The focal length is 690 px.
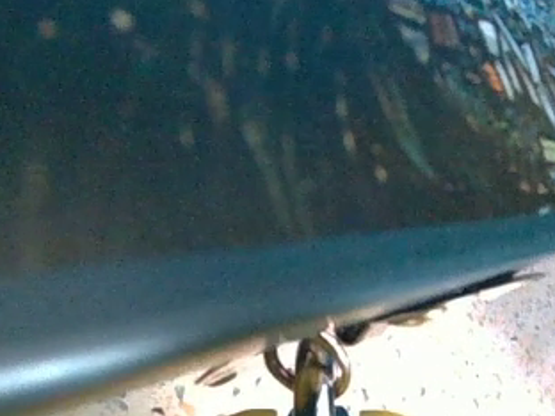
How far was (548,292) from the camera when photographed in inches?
10.22

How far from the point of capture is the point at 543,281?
0.857 feet

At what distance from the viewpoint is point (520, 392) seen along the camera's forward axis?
208 millimetres

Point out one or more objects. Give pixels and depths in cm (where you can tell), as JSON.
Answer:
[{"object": "shiny padlock", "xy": [312, 395], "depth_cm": 7.4}, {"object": "box", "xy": [96, 36]}]

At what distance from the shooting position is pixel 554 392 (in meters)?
0.228

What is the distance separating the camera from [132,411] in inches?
4.24

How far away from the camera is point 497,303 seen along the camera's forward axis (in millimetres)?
222
